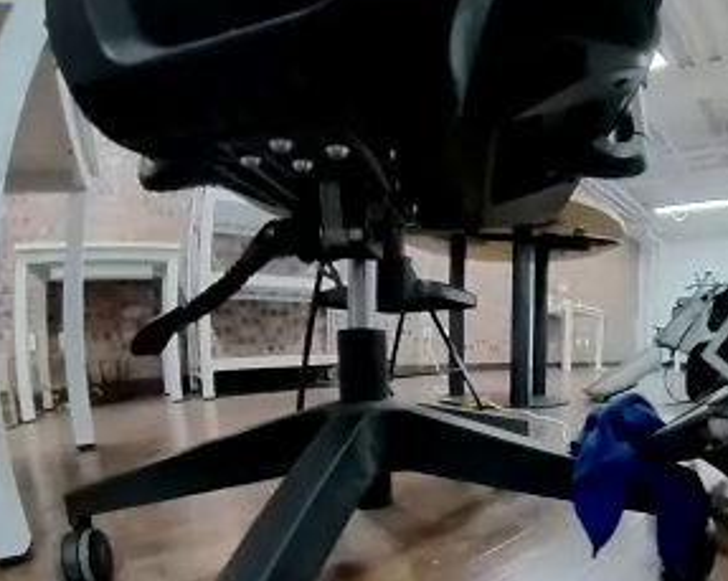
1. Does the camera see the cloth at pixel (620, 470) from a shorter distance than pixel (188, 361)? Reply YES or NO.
YES
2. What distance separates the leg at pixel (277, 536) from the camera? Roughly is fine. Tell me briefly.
About 0.2 m.
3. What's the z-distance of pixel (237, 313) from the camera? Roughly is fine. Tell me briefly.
2.8 m, roughly.
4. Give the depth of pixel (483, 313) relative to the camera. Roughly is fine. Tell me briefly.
I'd estimate 3.7 m.
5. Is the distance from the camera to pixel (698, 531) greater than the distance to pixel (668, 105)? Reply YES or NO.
NO
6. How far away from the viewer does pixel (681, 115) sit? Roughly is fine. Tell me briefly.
Around 3.2 m.
